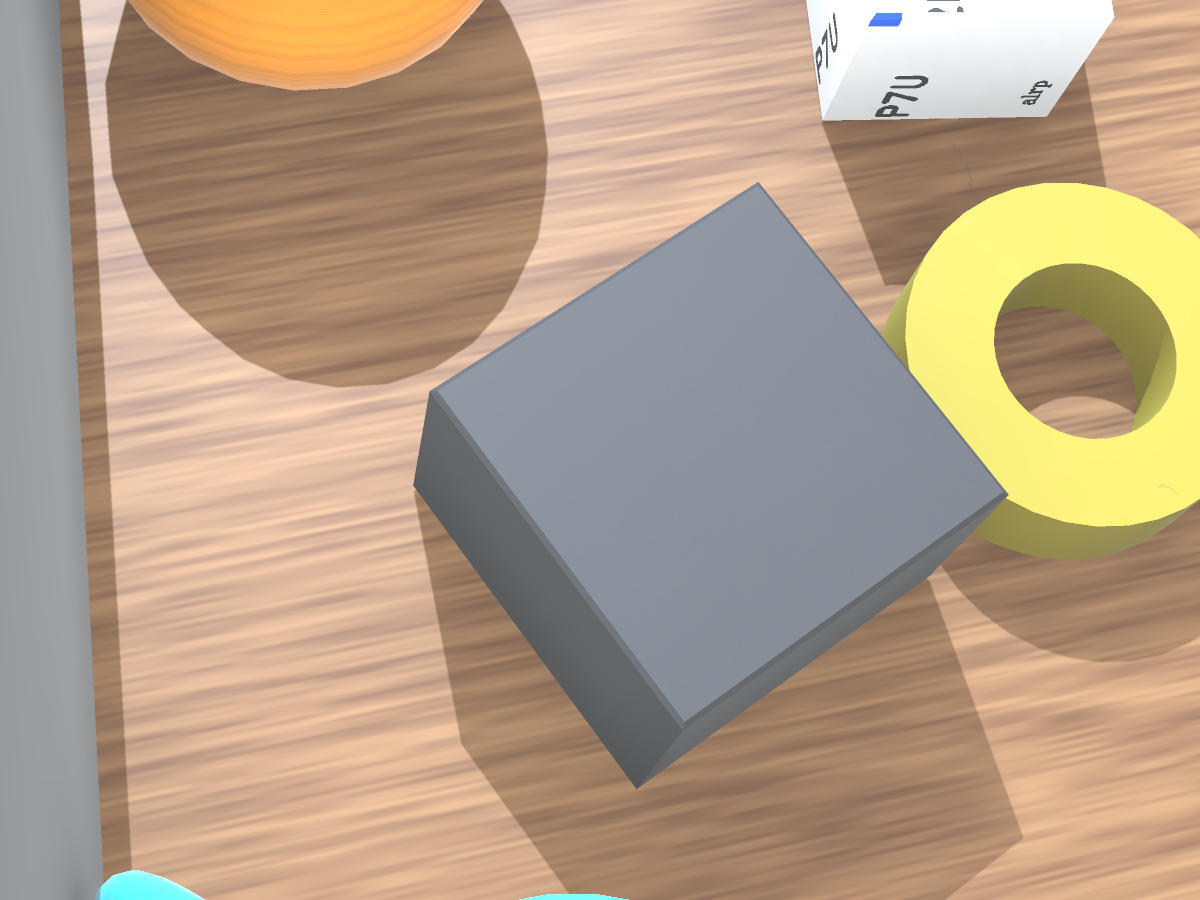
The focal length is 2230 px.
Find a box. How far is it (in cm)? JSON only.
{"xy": [697, 480], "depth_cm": 33.0}
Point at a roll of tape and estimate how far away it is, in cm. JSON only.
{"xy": [1096, 281], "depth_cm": 38.7}
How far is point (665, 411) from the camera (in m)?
0.333
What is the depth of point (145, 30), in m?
0.394
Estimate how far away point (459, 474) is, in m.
0.342
